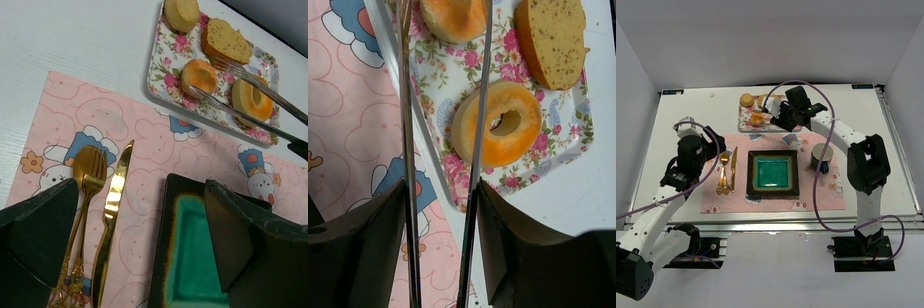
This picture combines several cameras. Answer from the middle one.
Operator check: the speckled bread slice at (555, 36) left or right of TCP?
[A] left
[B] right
B
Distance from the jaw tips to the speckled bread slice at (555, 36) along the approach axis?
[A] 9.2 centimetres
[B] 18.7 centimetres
B
